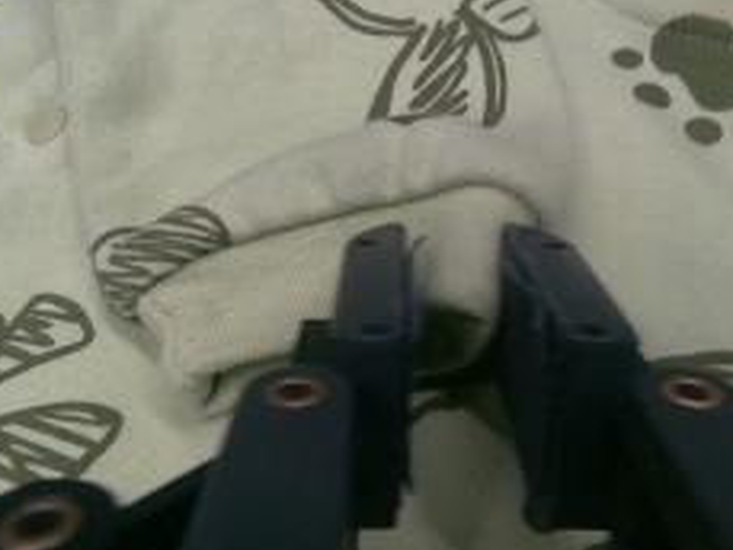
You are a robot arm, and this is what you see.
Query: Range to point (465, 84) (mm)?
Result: 130 millimeters or so.
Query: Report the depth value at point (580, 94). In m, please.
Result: About 0.133 meters from the camera.
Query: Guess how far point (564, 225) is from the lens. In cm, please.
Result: Looks like 11.7 centimeters.
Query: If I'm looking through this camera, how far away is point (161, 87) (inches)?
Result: It's 4.9 inches away.
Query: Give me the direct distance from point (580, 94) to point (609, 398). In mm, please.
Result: I'd say 82 millimeters.
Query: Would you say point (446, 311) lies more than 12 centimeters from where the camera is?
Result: no
